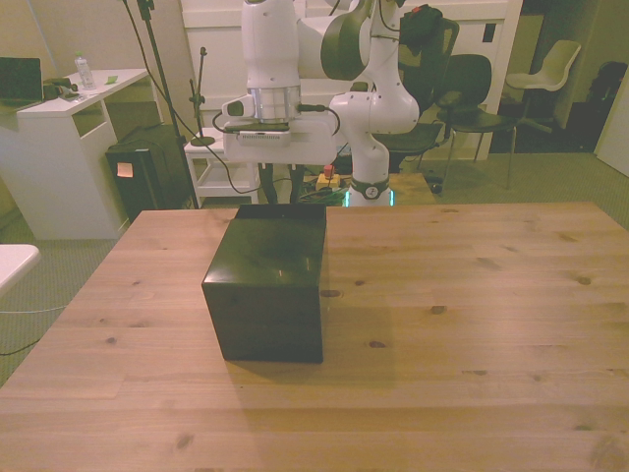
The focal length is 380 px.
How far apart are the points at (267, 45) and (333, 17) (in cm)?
12.8
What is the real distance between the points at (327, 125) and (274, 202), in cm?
18.3
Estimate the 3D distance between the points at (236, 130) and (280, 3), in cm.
20.5
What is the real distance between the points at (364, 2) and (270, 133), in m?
0.263
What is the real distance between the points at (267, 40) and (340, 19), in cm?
12.5
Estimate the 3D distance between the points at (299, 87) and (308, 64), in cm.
5.2
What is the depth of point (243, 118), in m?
0.630
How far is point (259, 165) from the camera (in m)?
0.682
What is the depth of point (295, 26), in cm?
57.2
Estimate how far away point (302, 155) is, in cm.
64.4
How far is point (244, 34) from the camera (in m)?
0.571
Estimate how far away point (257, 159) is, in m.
0.671
